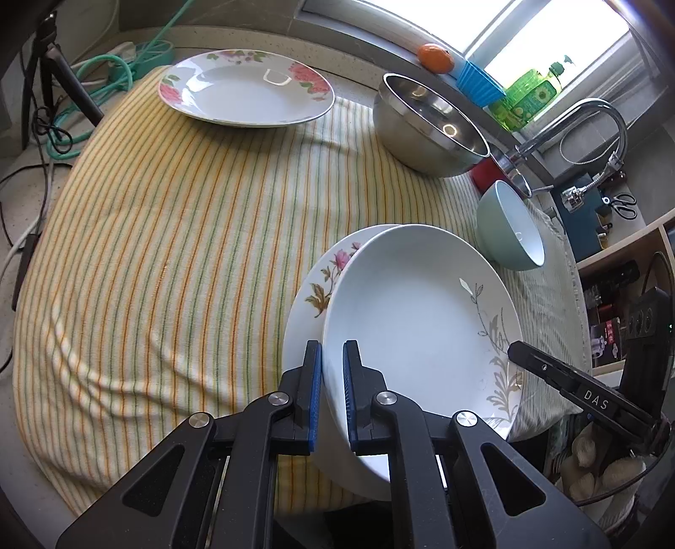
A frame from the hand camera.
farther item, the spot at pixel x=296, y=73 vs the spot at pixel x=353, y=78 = the spot at pixel x=353, y=78
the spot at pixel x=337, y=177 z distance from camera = 215 mm
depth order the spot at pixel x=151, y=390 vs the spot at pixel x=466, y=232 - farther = the spot at pixel x=466, y=232
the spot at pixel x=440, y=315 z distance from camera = 185 mm
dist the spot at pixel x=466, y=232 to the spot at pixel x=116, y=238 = 329 mm
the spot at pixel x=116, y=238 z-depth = 130 mm
